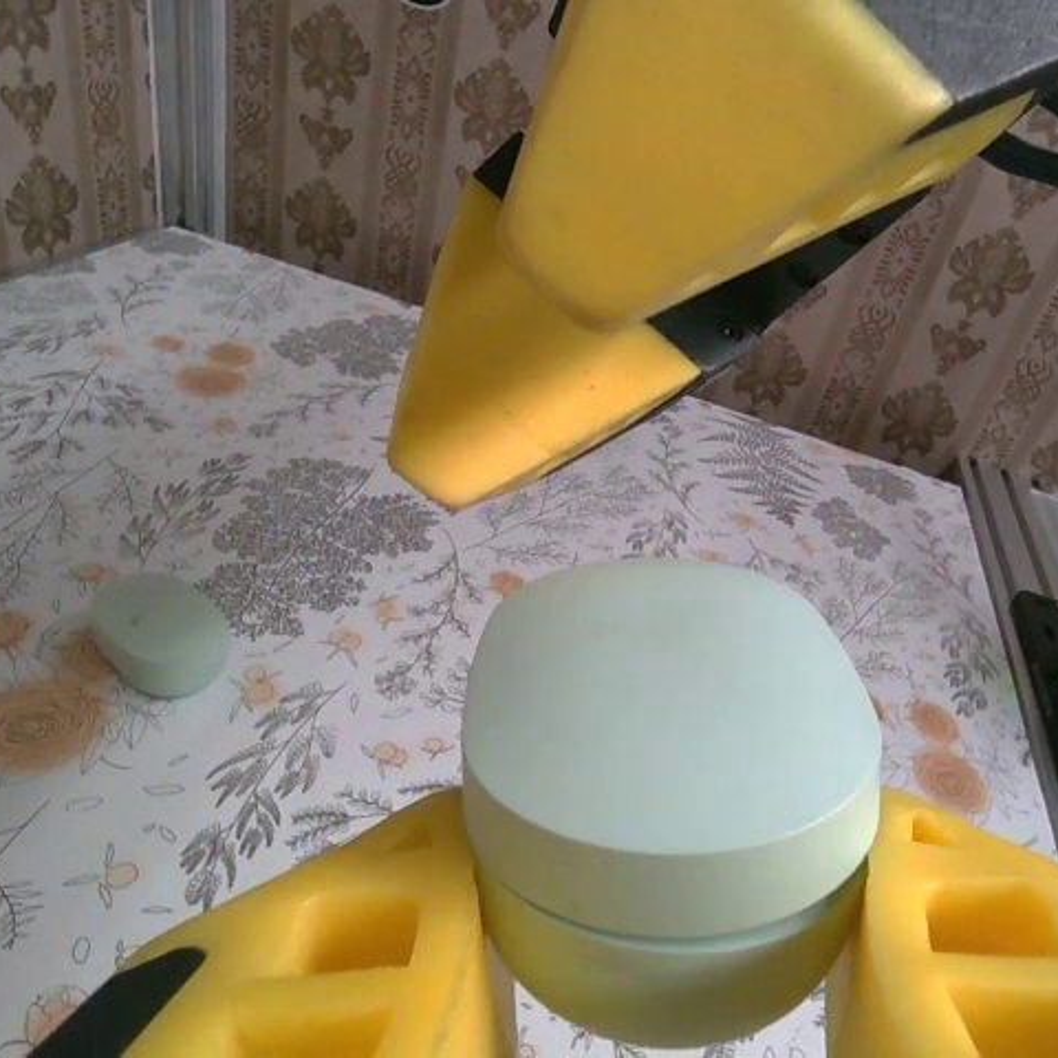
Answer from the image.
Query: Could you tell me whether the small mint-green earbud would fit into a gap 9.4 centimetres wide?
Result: yes
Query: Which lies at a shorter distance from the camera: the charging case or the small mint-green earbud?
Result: charging case
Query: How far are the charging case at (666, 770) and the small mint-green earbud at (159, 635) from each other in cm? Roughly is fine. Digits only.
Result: 34
